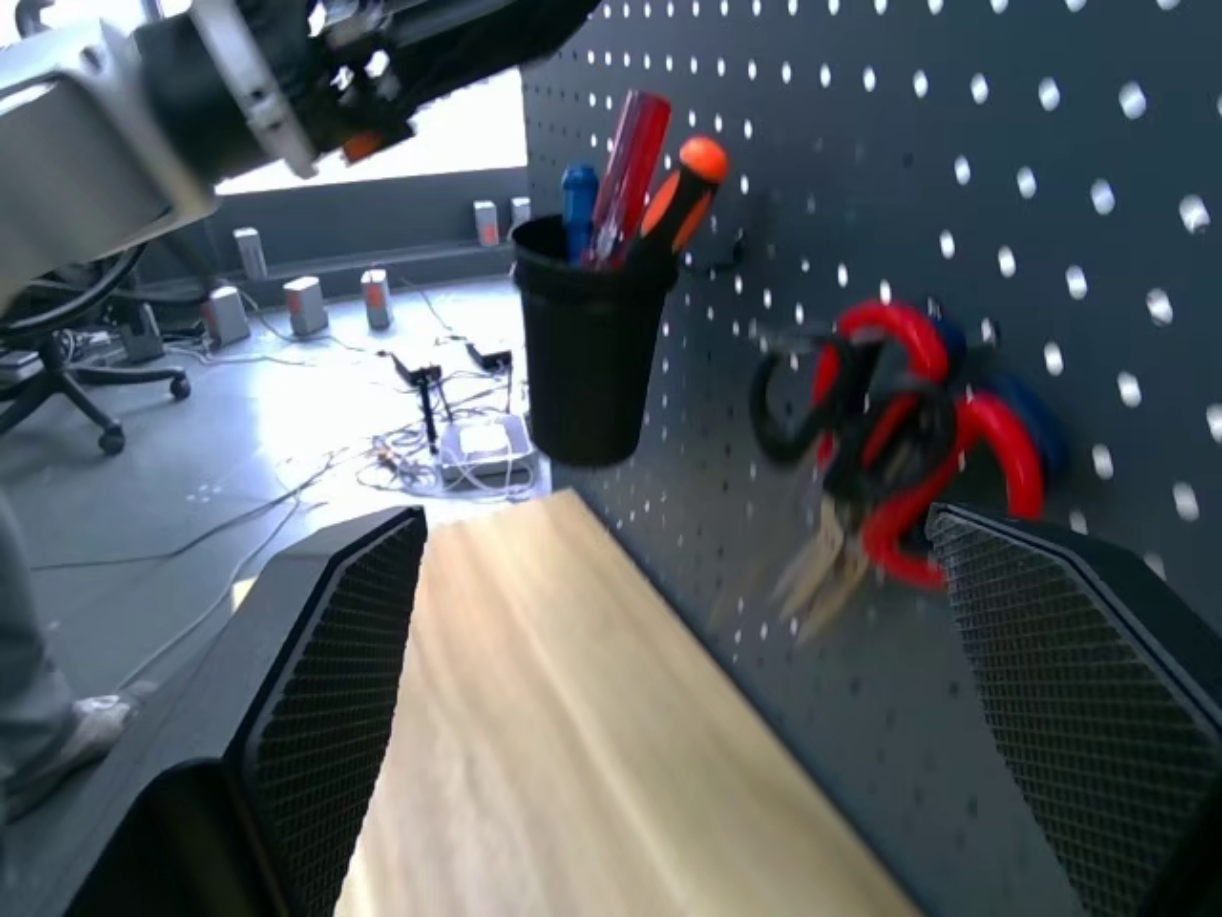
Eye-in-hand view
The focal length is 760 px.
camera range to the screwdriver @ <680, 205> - 31 centimeters
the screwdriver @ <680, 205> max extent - 5 centimeters
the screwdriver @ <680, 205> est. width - 2 centimeters
